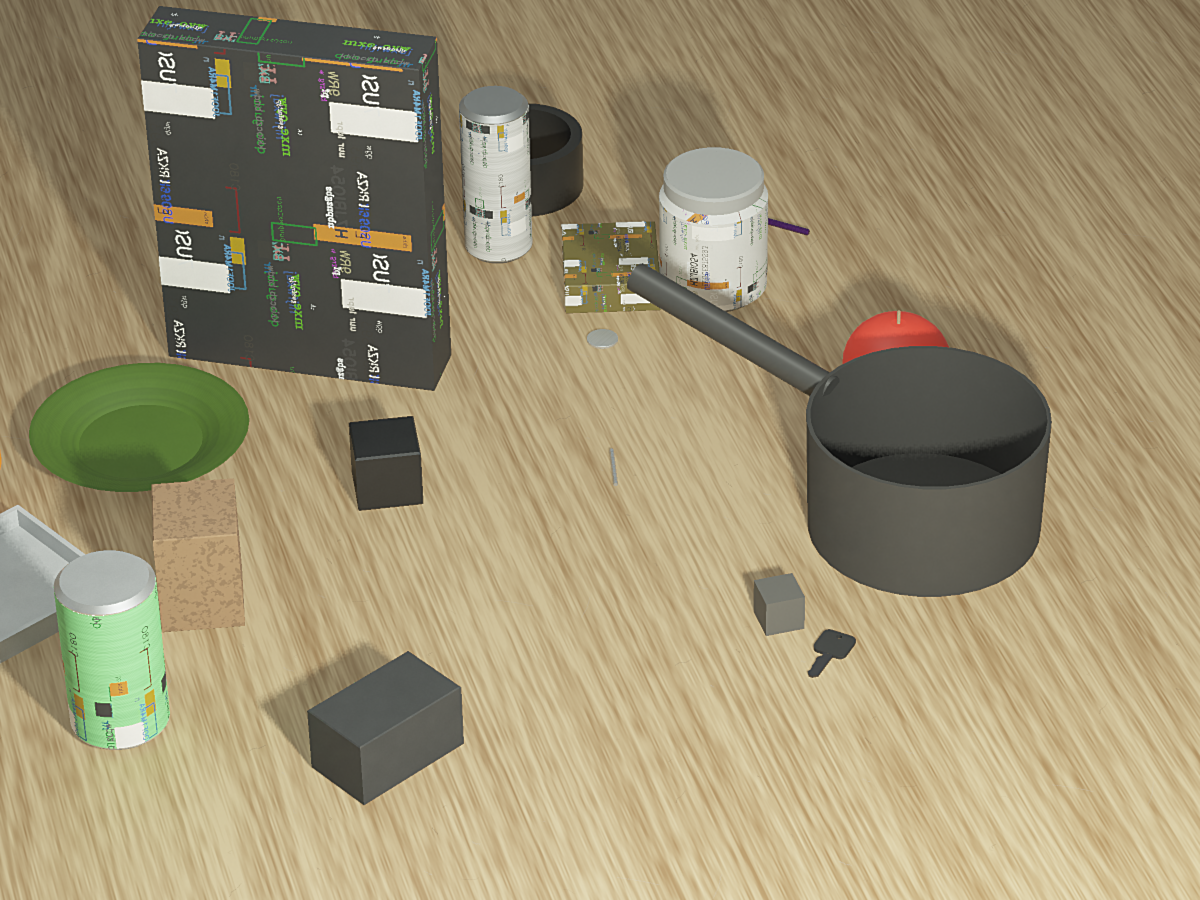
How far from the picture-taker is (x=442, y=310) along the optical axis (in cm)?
287.3

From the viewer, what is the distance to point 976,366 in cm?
274.9

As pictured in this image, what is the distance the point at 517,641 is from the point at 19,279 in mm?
599

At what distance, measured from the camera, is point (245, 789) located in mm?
2525

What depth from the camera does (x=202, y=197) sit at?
2827mm

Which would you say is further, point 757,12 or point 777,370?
point 757,12

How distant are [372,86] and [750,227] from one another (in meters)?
0.341

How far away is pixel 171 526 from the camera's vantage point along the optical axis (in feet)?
8.602

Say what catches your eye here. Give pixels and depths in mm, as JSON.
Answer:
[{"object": "box", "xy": [606, 265], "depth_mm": 2968}, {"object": "plate", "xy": [138, 427], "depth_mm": 2843}]

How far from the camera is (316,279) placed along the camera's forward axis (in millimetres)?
2846

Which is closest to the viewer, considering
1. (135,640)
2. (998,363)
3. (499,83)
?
(135,640)

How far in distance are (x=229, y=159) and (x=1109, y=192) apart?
73.2cm

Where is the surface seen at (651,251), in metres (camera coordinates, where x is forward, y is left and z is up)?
(2.982, -0.040, 0.153)

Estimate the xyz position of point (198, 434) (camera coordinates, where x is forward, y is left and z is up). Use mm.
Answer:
(2835, 294, 11)

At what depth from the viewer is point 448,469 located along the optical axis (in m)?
2.803

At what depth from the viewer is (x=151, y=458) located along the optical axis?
281.2cm

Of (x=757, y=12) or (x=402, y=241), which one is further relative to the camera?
(x=757, y=12)

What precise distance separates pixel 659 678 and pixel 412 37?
500mm
